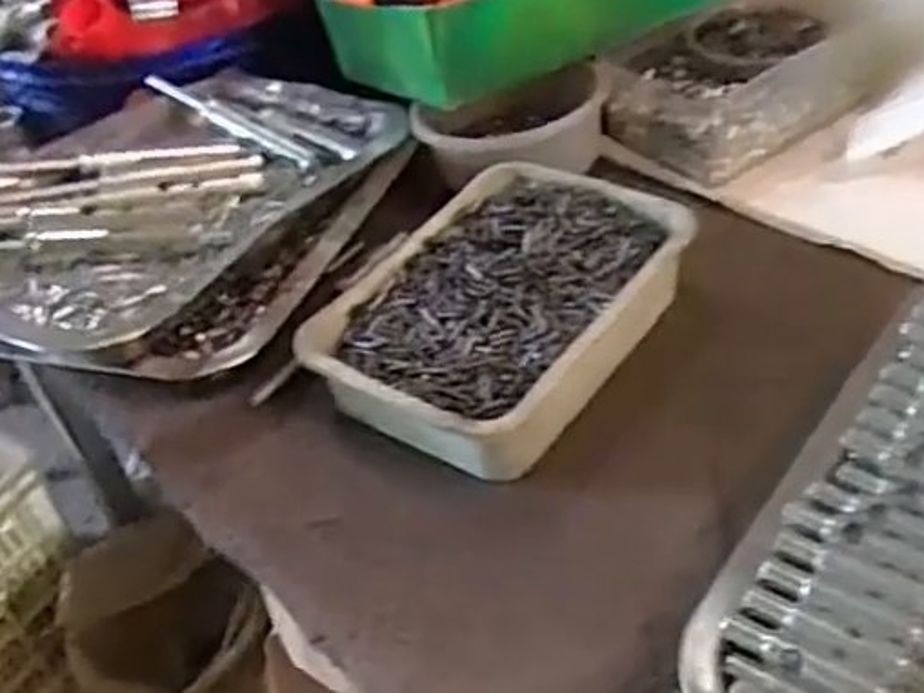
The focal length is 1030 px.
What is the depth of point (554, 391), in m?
0.478
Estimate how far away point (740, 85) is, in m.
0.596
